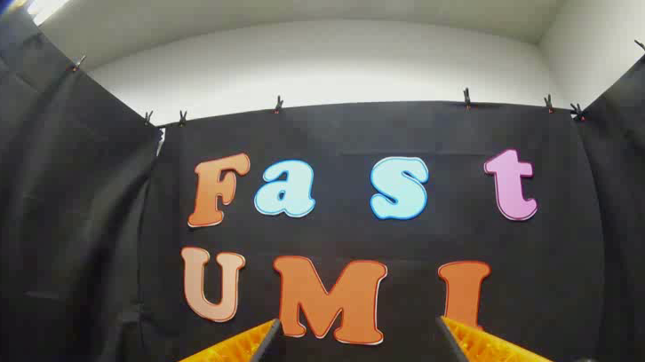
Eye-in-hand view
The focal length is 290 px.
1. Which one is closer up, point (403,115) or point (394,200)? Answer in a sentence.
Of point (403,115) and point (394,200), the camera is closer to point (394,200).
2. Between point (208,90) and point (505,35), what's the distance? Answer in a sentence.
The direct distance between point (208,90) and point (505,35) works out to 2.81 m.
3. What is the Euclidean distance between point (403,115) and point (394,200)? Tell me briefly.
The distance from point (403,115) to point (394,200) is 0.44 m.
4. In this picture, how far from the camera is point (233,47)? Answer in a sentence.
The distance between the camera and point (233,47) comes out to 2.31 m.
